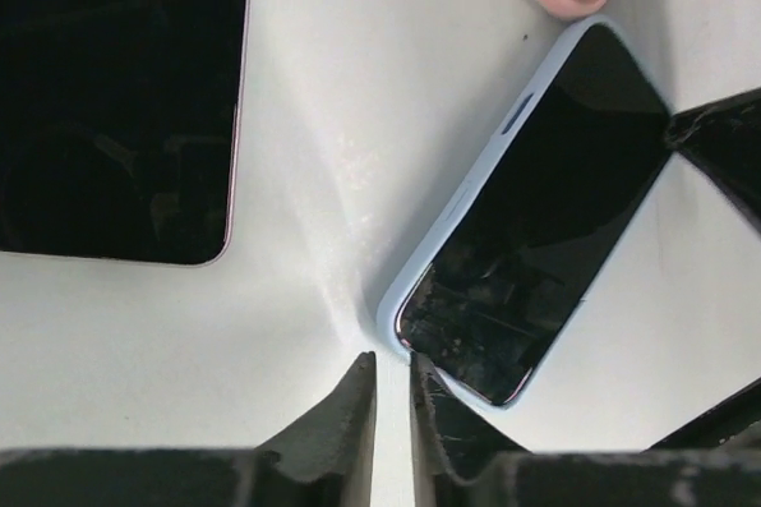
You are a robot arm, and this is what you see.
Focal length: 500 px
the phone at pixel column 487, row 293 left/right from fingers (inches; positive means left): -1.5
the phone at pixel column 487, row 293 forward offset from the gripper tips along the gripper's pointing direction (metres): 0.040
